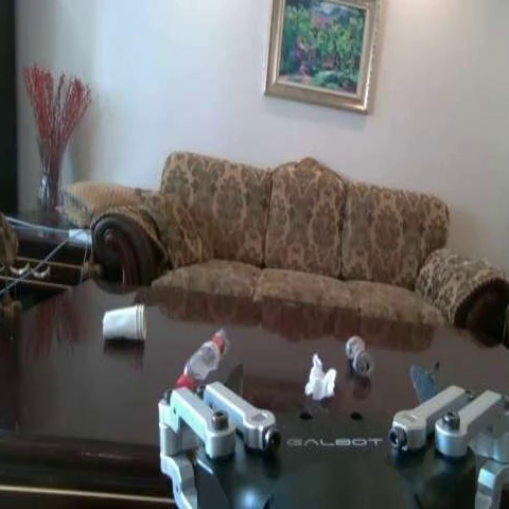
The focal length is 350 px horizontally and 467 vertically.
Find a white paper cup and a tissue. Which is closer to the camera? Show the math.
White paper cup: pixel (126, 322), depth ≈ 94.8 cm
Tissue: pixel (319, 387), depth ≈ 85.2 cm
Compare the depths: 85.2 < 94.8
Closer: tissue
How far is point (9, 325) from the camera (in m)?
0.949
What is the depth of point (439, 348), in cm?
129.7
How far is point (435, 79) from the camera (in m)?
2.726
